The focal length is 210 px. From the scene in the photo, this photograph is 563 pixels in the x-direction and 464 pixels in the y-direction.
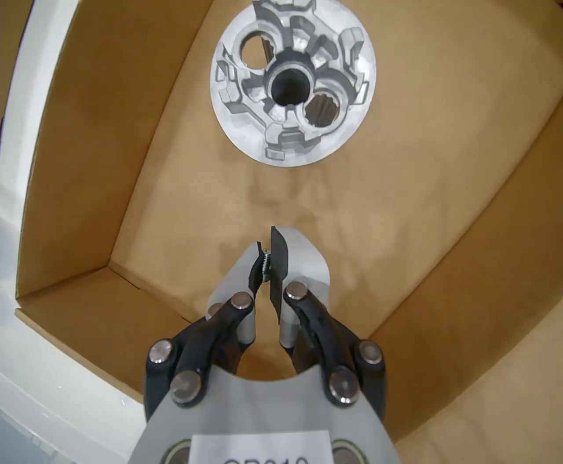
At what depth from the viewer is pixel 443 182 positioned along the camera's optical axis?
0.409 feet

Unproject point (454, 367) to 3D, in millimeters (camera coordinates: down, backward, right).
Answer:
(66, -96, 88)

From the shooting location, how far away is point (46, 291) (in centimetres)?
12.4

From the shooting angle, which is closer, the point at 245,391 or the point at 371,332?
the point at 245,391

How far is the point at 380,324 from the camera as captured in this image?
151 mm

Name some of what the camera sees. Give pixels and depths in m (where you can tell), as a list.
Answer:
- hub [292, 84]
- small screw [264, 264]: 0.115 m

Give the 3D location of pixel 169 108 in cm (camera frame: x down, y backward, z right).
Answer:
(-7.8, -12.9, -6.6)

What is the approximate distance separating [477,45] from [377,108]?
0.075 meters

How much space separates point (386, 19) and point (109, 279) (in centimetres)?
25.4

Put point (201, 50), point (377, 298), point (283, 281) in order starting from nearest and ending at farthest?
point (283, 281) → point (201, 50) → point (377, 298)

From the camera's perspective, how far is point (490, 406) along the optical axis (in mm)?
87

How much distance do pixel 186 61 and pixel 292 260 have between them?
0.440ft

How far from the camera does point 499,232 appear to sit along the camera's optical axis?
112 mm

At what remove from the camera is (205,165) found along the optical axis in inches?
5.52

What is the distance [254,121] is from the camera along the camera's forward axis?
0.263 ft

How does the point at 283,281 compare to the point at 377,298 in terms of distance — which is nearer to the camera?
the point at 283,281

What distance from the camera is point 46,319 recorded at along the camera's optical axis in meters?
0.112
